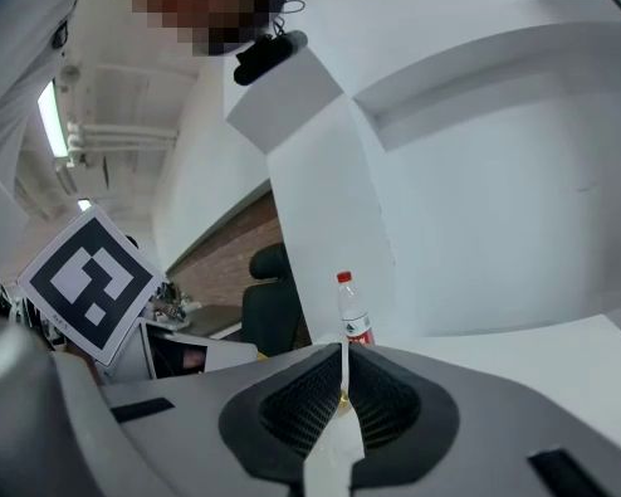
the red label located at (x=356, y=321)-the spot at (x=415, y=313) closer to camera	red label located at (x=356, y=321)
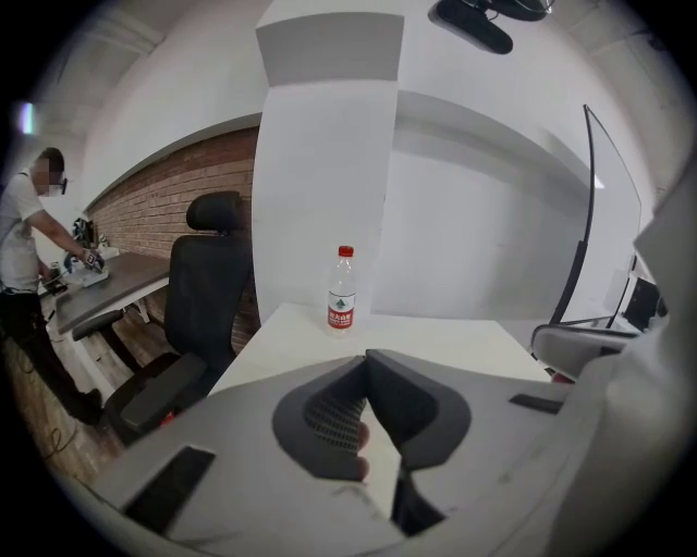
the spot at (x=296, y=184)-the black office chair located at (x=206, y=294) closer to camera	spot at (x=296, y=184)
